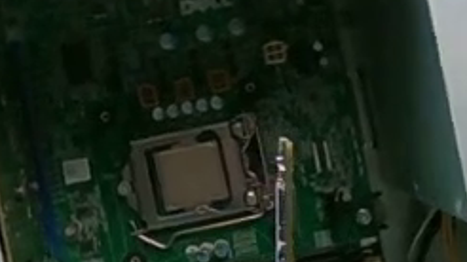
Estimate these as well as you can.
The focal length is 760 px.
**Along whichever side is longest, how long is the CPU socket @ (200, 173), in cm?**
about 6.6 centimeters

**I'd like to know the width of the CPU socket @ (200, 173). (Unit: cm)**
about 4.7 centimeters

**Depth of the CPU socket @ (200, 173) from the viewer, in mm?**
about 377 millimeters

